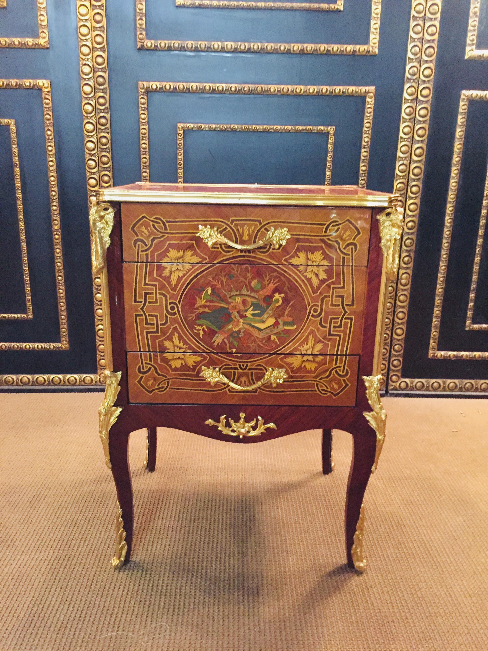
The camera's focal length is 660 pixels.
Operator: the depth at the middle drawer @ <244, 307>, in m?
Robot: I'd say 1.19 m.
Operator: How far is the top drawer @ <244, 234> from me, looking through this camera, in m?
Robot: Somewhere near 1.16 m.
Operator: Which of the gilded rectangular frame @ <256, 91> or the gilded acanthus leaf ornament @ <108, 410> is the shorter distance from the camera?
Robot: The gilded acanthus leaf ornament, by the look of it.
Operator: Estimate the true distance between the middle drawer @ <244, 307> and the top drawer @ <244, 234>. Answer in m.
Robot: roughly 0.13 m
